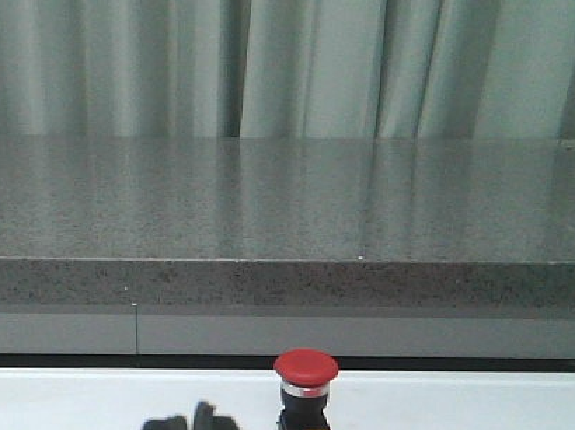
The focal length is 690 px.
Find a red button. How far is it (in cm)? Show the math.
Position in the image: (306, 369)
Opposite edges: (275, 368), (338, 368)
Apparent size = 338 − 275 = 63 px
True size ≈ 3.8 cm
Distance = focal length × true size / apparent size = 690 × 3.8 / 63 = 41.6 cm
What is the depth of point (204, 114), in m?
1.07
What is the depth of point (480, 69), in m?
1.08
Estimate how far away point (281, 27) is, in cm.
103.0
